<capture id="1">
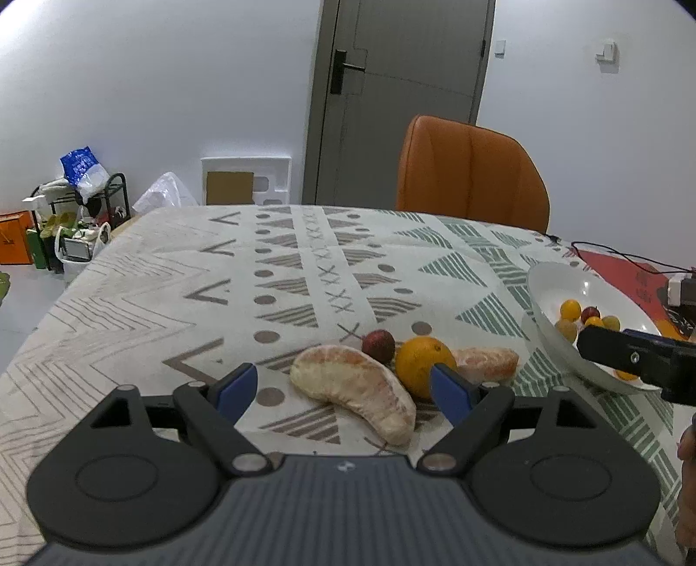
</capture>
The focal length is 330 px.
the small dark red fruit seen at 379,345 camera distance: 22 cm
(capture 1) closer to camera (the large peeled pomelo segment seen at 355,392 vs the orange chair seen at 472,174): The large peeled pomelo segment
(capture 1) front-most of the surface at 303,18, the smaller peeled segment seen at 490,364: The smaller peeled segment seen at 490,364
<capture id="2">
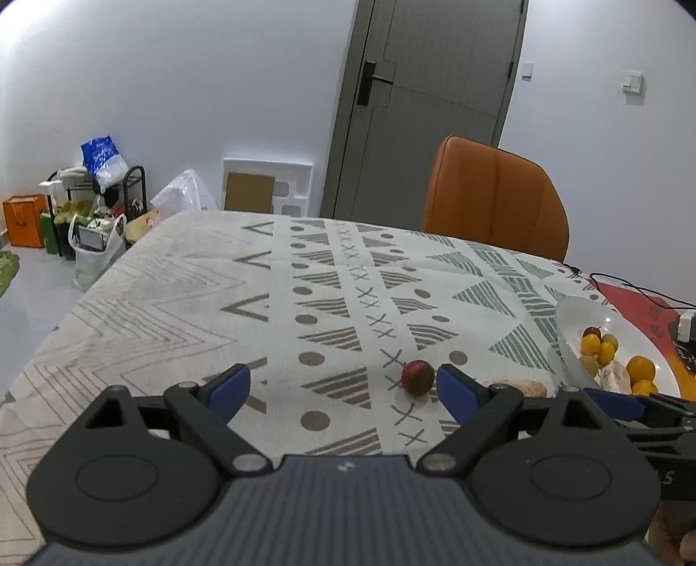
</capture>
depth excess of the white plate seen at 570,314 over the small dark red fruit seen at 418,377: 9 cm
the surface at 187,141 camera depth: 139 cm
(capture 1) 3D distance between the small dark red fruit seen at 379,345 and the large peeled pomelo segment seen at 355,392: 4 cm
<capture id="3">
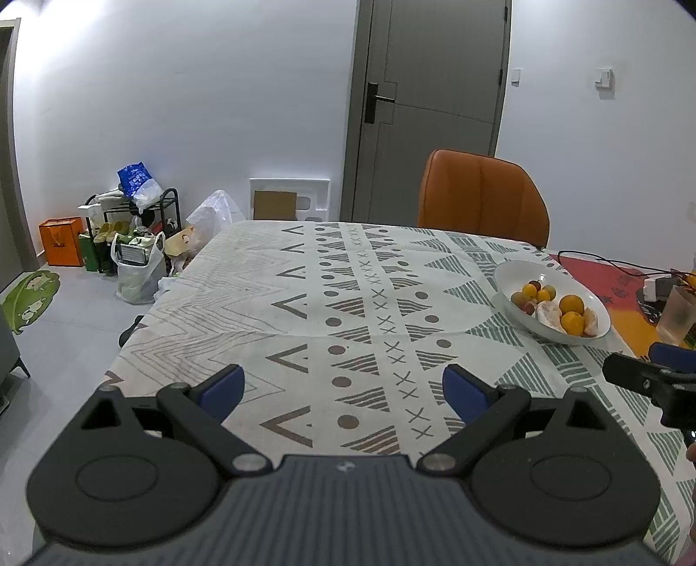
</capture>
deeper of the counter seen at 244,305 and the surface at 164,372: The counter seen at 244,305
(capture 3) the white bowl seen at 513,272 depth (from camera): 48 cm
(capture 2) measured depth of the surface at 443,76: 132 cm
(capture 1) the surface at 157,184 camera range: 130 cm
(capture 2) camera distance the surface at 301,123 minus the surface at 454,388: 131 cm
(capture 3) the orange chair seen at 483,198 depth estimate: 92 cm
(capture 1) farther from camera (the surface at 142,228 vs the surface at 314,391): The surface at 142,228
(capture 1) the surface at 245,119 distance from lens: 137 cm
